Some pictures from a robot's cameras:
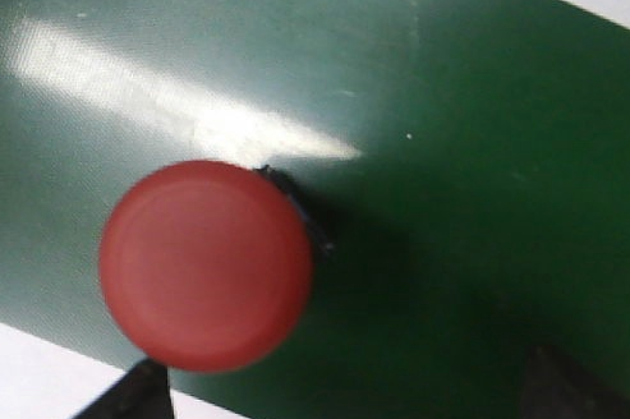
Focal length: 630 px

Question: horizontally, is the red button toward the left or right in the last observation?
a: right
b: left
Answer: b: left

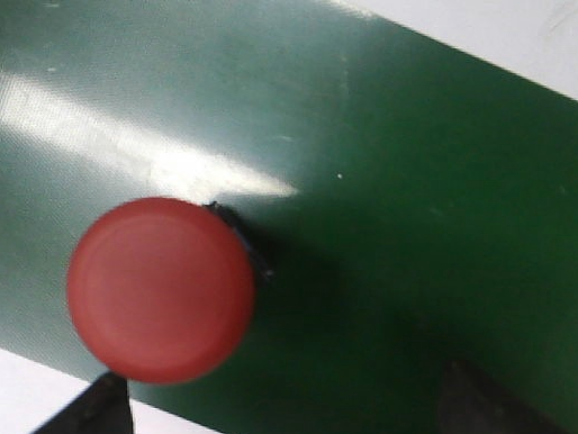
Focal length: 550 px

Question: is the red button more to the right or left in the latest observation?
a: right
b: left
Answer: b: left

